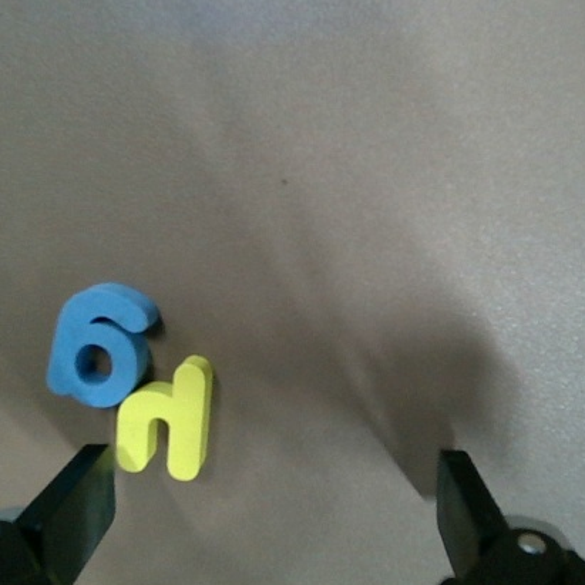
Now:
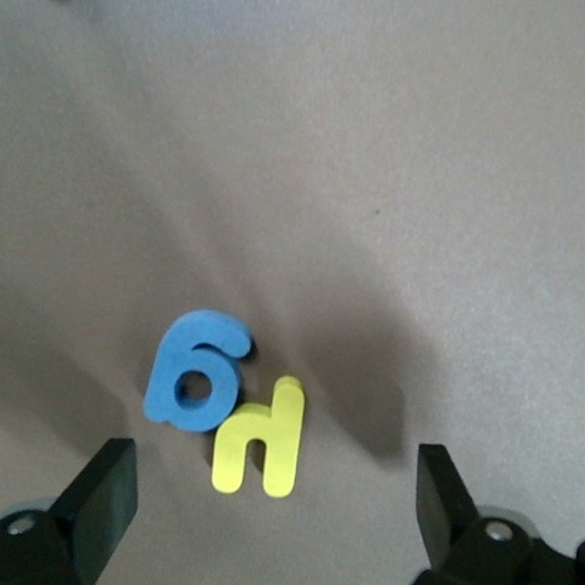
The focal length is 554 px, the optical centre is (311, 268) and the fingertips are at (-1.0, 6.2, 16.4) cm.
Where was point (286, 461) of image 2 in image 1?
[191, 444]
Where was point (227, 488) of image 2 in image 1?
[132, 468]
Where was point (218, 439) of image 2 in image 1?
[121, 416]
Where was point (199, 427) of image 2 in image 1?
[102, 403]
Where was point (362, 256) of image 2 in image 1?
[277, 237]
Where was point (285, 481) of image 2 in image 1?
[190, 465]
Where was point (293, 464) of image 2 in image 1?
[198, 448]
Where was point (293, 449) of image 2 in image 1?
[197, 431]
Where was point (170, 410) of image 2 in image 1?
[71, 384]
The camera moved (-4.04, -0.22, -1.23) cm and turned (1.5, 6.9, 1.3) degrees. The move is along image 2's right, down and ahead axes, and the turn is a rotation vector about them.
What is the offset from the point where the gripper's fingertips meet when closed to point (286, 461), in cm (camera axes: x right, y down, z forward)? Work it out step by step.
In image 1: (191, 444)
Lens distortion: small
Corrected for the turn = (191, 444) rotated by (-1.5, -6.9, -1.3) degrees = (122, 470)
Parallax in x = 122 - 286 = -164 px
Pixels from centre = 122 - 311 = -189 px
Depth = (focal length · move right - pixels from centre · move ahead) / parallax = (554 · (-4.04) - (-189) · (-1.23)) / (-164) = (-2238.16 - 232.47) / (-164) = -2470.63 / (-164) = 15.1 cm
Right of the camera = (x - centre x) · depth / focal length = (286 - 311) · 15.1 / 554 = -0.7 cm
Down from the camera = (y - centre y) · depth / focal length = (461 - 268) · 15.1 / 554 = 5.3 cm
From the fingertips = (right, down, depth) - fingertips = (-0.7, 5.3, 15.1) - (-1.0, 6.2, 16.4) = (0.3, -0.9, -1.3) cm
If I closed now, would that point be between the fingertips? maybe
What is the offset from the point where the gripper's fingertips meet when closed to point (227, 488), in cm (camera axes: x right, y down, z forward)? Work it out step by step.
In image 1: (132, 468)
Lens distortion: small
Corrected for the turn = (132, 468) rotated by (-1.5, -6.9, -1.3) degrees = (58, 500)
Parallax in x = 58 - 227 = -169 px
Pixels from centre = 58 - 311 = -253 px
Depth = (focal length · move right - pixels from centre · move ahead) / parallax = (554 · (-4.04) - (-253) · (-1.23)) / (-169) = (-2238.16 - 311.19) / (-169) = -2549.35 / (-169) = 15.1 cm
Right of the camera = (x - centre x) · depth / focal length = (227 - 311) · 15.1 / 554 = -2.3 cm
Down from the camera = (y - centre y) · depth / focal length = (488 - 268) · 15.1 / 554 = 6.0 cm
From the fingertips = (right, down, depth) - fingertips = (-2.3, 6.0, 15.1) - (-1.0, 6.2, 16.4) = (-1.3, -0.2, -1.3) cm
If I closed now, would that point be between the fingertips? yes
